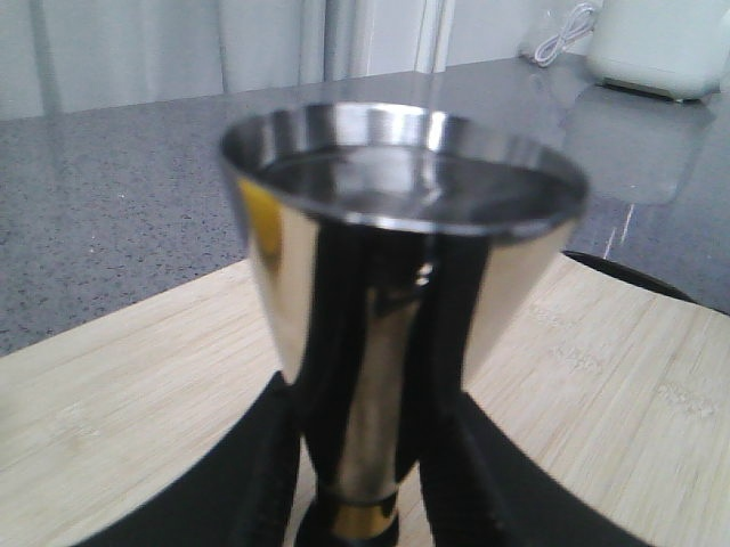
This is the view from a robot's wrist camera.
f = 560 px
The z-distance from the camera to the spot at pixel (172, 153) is 0.44 m.
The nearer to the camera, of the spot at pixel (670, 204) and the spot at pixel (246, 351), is the spot at pixel (246, 351).
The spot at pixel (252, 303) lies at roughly 0.24 m from the camera.
